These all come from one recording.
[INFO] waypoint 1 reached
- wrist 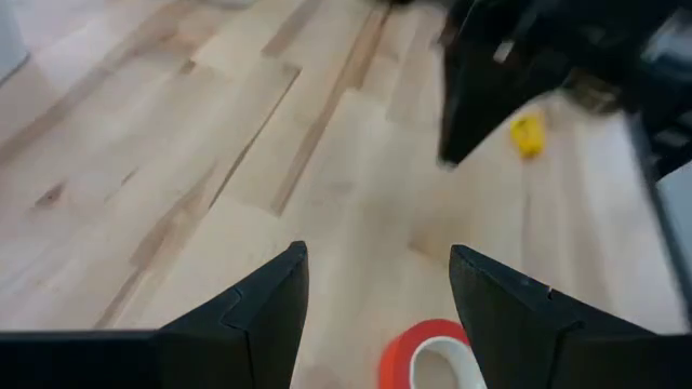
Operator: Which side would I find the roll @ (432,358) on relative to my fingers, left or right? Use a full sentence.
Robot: To grasp the roll @ (432,358), the jaws have to slide right.
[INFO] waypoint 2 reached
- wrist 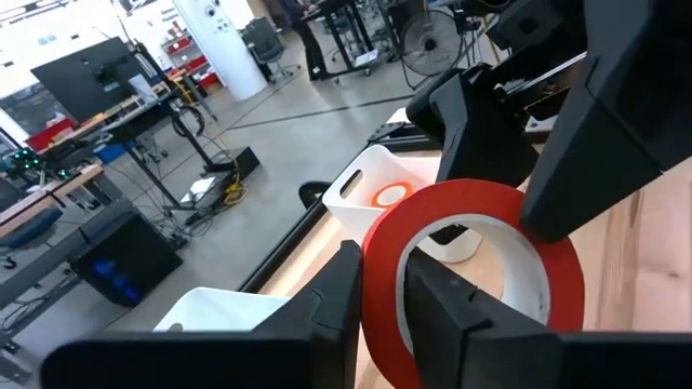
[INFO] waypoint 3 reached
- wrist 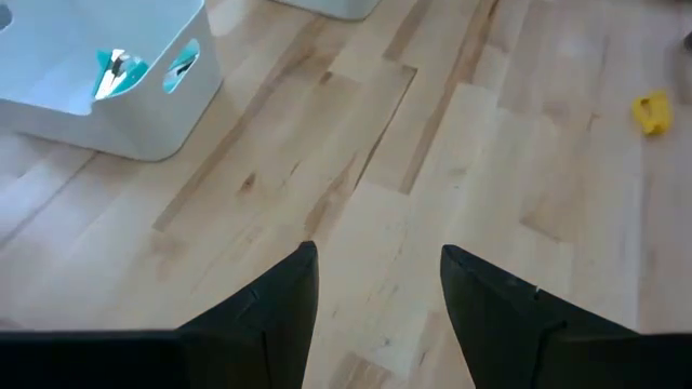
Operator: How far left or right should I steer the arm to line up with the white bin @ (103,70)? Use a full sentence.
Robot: Seen from the wrist camera, the white bin @ (103,70) is offset from the fingertips by 24.8 cm to the left.
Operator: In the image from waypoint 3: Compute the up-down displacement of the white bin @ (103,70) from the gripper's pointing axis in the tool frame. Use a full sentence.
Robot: Measured in the wrist cam image, the white bin @ (103,70)'s vertical distance from the end effector's aim line is 5.7 cm up.
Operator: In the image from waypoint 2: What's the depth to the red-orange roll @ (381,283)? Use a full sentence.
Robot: The estimated depth of the red-orange roll @ (381,283) from the camera is 9.5 cm.
